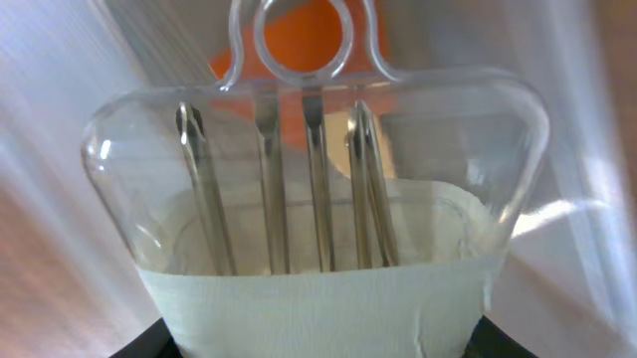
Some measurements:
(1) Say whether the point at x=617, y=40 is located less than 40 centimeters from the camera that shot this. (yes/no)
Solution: yes
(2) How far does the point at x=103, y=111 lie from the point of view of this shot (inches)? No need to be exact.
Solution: 8 inches
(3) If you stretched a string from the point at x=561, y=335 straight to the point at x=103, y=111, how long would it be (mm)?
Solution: 375 millimeters
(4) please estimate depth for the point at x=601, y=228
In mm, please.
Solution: 227 millimeters
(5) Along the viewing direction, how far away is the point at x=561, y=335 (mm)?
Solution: 250 millimeters
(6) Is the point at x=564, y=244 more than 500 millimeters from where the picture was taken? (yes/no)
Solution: no
